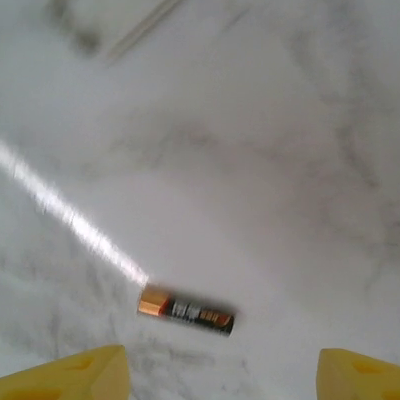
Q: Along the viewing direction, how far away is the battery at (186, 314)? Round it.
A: 17 cm
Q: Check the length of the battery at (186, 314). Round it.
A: 4 cm
